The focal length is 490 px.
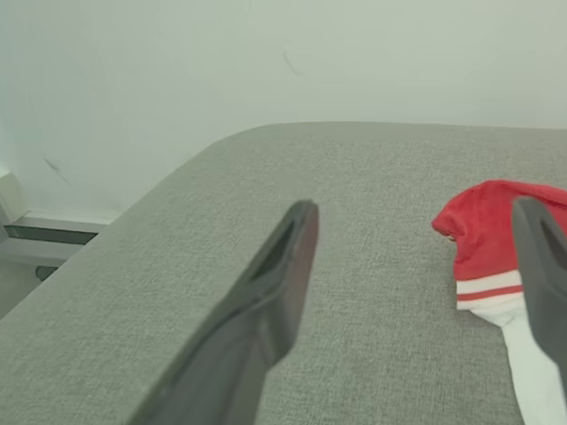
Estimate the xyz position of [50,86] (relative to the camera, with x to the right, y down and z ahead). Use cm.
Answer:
(-35.6, -19.8, 84.9)

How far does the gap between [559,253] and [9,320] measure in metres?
0.349

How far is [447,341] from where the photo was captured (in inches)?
9.24

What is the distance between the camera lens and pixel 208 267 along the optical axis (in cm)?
33.4

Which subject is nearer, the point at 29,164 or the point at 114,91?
the point at 114,91

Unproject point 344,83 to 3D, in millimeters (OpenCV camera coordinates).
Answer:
(83, -178, 660)

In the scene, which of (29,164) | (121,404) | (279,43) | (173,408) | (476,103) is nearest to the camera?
(173,408)

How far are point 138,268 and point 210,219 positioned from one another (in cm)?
6.0

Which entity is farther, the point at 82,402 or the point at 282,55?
the point at 282,55

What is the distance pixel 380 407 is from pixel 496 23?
0.508m

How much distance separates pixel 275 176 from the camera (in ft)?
1.396

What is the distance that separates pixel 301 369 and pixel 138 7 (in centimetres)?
63.4

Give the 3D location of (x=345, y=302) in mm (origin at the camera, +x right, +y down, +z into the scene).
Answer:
(35, 51, 273)

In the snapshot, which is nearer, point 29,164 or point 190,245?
point 190,245

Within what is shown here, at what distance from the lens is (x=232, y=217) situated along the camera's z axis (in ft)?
1.242

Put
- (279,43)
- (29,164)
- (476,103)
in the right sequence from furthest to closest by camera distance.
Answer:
(29,164)
(279,43)
(476,103)

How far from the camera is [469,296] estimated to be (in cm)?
23.2

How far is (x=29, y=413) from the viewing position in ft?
0.899

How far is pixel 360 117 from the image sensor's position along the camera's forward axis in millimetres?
673

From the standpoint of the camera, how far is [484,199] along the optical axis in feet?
0.762

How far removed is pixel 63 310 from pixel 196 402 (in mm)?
299

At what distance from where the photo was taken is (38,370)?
0.979ft

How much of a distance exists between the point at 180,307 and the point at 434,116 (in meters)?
0.458
